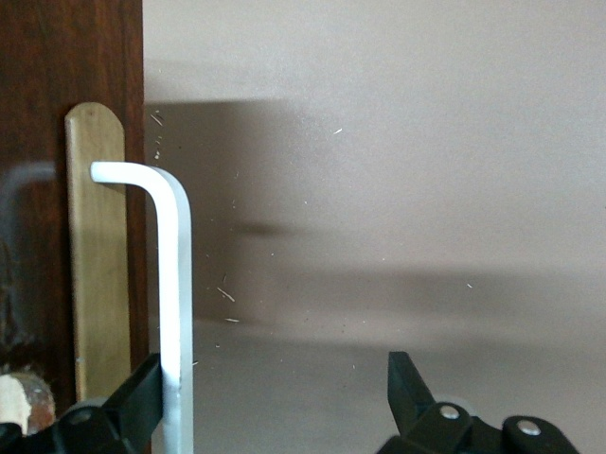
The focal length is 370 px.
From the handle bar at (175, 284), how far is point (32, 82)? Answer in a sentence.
The 3D distance between the handle bar at (175, 284) and point (32, 82) comes to 8.7 centimetres.
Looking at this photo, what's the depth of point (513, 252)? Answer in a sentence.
Looking through the camera, point (513, 252) is about 25.3 centimetres away.
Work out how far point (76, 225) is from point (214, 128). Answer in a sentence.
The distance from point (76, 225) to point (214, 128) is 15.8 centimetres.
